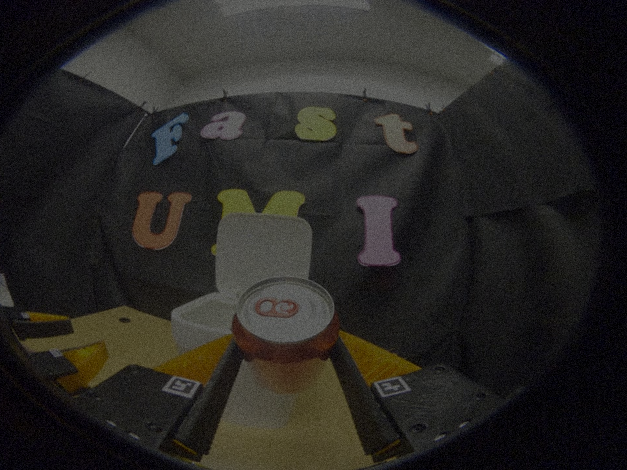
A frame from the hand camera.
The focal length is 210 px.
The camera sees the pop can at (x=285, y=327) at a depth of 9.8cm.
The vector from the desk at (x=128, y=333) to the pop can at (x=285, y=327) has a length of 78.3cm.
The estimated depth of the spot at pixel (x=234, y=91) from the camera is 89.8cm.
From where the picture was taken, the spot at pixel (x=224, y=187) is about 78.0cm away.
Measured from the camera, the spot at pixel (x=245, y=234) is 38.9cm away.
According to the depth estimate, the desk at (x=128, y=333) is 43.0cm from the camera.
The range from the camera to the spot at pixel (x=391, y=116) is 83.9cm.
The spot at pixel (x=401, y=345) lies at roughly 70.5cm from the camera.
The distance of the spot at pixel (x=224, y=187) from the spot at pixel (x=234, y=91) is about 78.1cm.
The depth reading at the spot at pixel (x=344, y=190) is 80.3cm.
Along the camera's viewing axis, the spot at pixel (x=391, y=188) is 78.4cm out.
